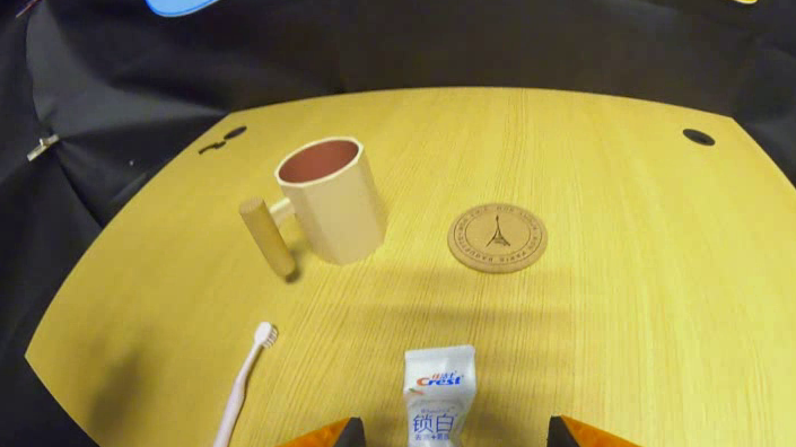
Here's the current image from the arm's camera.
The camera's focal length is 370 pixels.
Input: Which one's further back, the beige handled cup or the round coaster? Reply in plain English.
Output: Of the pair the beige handled cup and the round coaster, the one farther out is the round coaster.
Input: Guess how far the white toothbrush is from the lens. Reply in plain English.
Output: From the viewpoint of this photo, the white toothbrush is 26.6 cm away.
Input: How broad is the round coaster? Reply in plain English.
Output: In reality, the round coaster is 8.7 cm wide.
